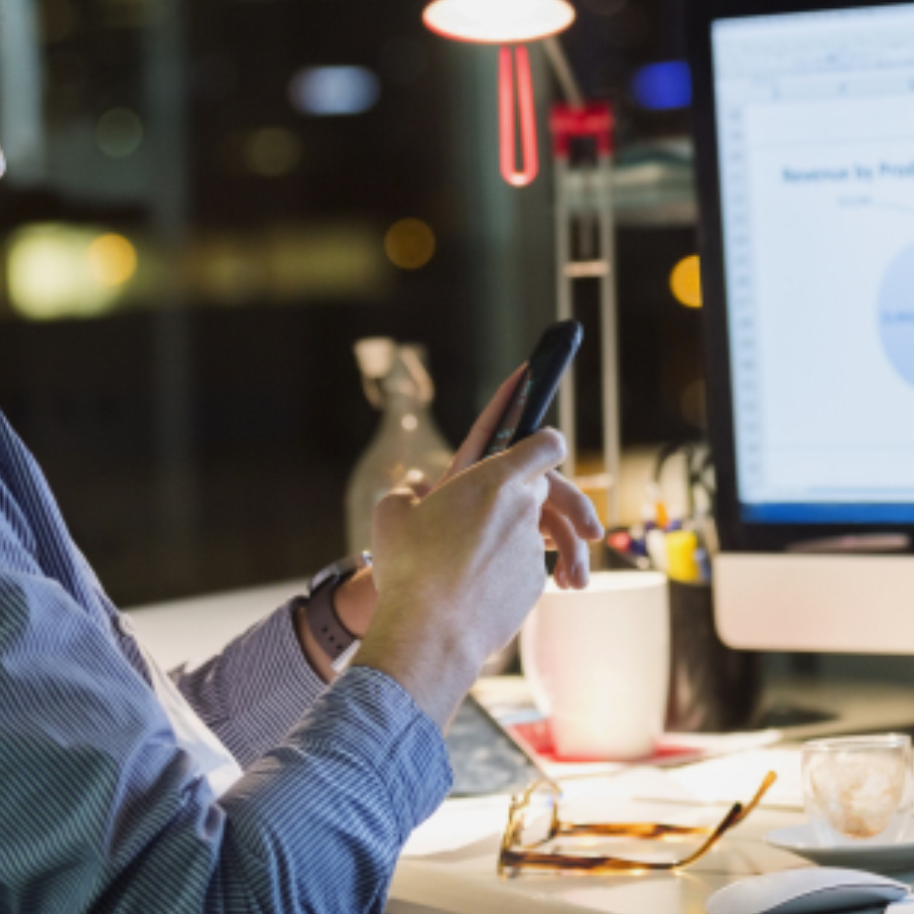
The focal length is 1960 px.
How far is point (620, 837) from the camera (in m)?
1.27
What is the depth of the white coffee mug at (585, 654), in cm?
155.5
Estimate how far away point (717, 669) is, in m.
1.65
